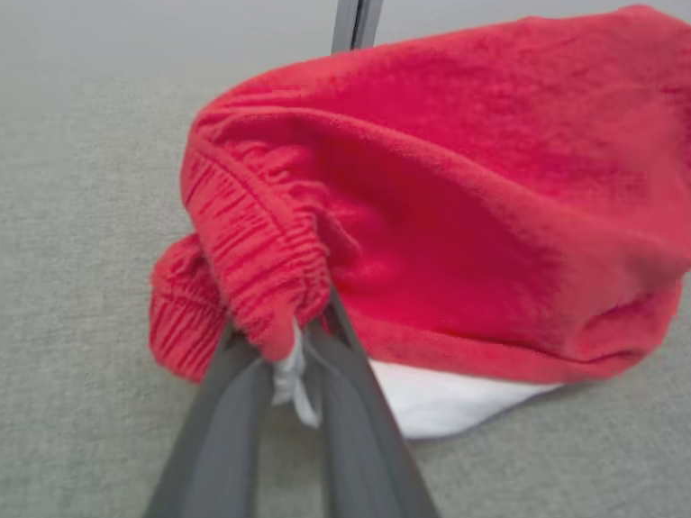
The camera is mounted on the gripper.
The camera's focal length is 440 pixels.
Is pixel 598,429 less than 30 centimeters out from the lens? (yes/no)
yes
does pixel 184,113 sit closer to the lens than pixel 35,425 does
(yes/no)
no
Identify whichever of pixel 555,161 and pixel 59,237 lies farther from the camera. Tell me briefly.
From the camera's viewpoint, the farther of pixel 555,161 and pixel 59,237 is pixel 59,237.
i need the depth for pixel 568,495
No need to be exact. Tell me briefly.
The distance between the lens and pixel 568,495 is 14 centimeters.
